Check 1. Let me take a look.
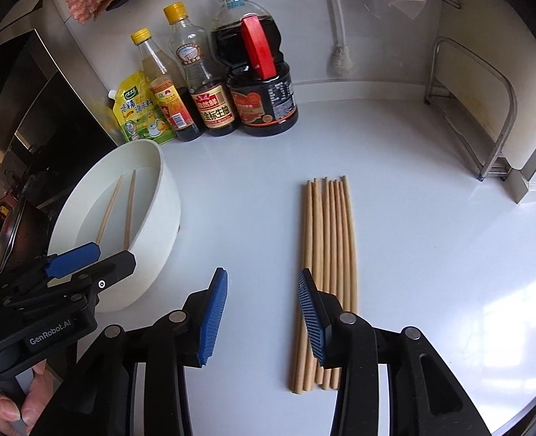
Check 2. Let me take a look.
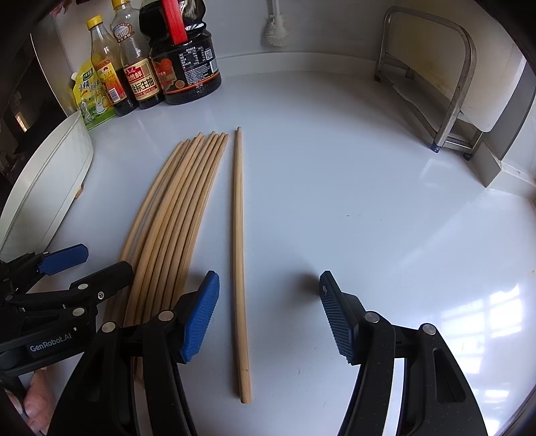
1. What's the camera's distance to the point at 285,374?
10.0cm.
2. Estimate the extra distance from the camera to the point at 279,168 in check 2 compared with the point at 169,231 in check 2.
2.7cm.
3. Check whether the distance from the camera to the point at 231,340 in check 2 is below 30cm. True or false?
True.
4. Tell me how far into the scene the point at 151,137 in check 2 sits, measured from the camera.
22.5cm.
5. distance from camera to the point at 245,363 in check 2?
10.3cm.
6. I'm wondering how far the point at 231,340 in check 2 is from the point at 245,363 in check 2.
1.7cm.
